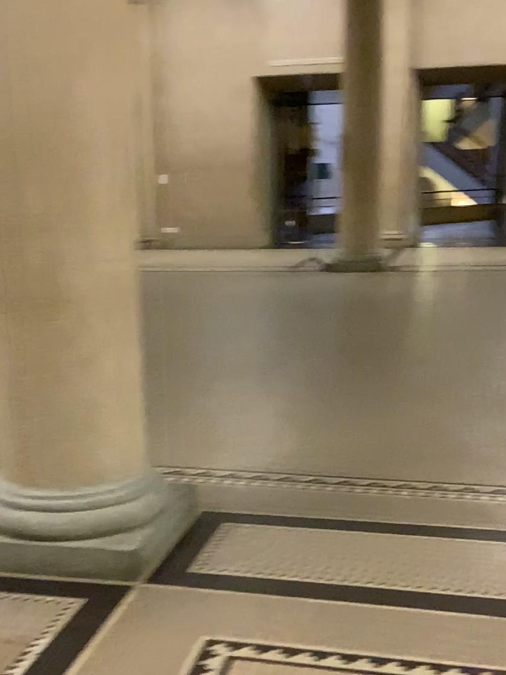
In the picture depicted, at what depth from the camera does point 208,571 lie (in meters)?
3.21

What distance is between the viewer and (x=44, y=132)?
3.04 meters

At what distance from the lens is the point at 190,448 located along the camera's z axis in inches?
180

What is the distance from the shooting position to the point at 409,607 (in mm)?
2913

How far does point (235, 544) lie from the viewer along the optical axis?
3439mm

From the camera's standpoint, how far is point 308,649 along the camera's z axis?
2669 mm

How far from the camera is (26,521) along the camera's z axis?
10.5 feet

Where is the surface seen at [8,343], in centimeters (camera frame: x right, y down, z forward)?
(-80, 2, 317)

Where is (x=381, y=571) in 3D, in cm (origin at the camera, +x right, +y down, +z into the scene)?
(43, 77, 318)

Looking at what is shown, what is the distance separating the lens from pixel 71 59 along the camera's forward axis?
2986mm

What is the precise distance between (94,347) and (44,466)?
0.43 m

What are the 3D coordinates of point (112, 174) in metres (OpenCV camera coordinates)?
(-0.44, -0.51, 3.10)

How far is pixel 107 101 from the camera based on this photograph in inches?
120
